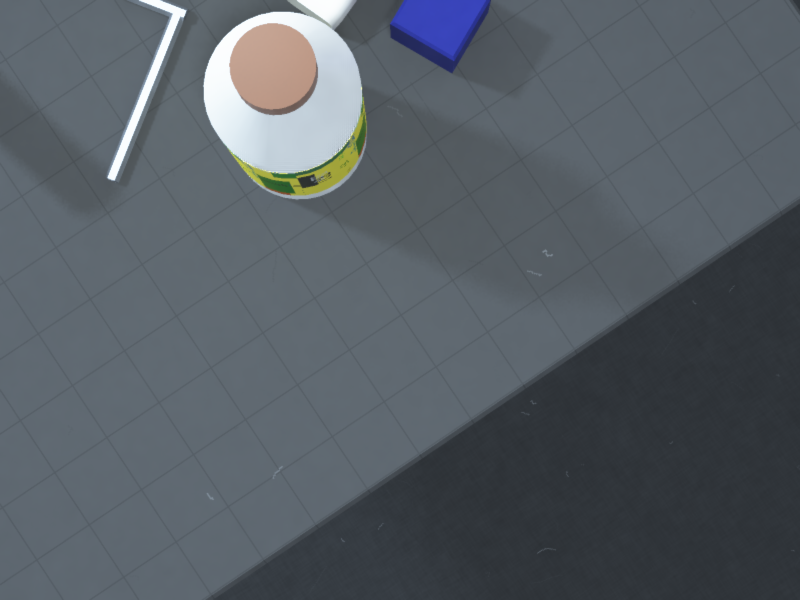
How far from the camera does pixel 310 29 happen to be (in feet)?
2.011

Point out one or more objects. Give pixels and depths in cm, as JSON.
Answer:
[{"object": "bottle", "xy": [288, 104], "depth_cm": 57.6}]

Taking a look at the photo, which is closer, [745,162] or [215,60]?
[215,60]

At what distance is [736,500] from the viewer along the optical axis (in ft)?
4.737

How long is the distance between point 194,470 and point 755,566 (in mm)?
833

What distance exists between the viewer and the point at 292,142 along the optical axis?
60.9 cm

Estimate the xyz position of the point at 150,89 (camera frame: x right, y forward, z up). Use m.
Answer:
(-0.108, 0.727, 0.091)

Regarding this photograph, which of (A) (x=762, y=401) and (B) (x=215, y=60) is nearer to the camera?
(B) (x=215, y=60)

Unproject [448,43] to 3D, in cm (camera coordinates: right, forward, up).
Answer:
(2.0, 70.2, 10.7)

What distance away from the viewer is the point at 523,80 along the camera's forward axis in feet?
2.403

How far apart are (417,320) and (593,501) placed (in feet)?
2.467

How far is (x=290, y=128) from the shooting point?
1.975 ft

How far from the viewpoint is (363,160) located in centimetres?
73.1

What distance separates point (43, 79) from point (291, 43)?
0.196m

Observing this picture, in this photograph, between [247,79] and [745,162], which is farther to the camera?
[745,162]

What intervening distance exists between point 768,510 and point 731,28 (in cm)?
79.0

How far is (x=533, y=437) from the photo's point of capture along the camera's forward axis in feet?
4.746

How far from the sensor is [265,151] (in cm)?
61.4
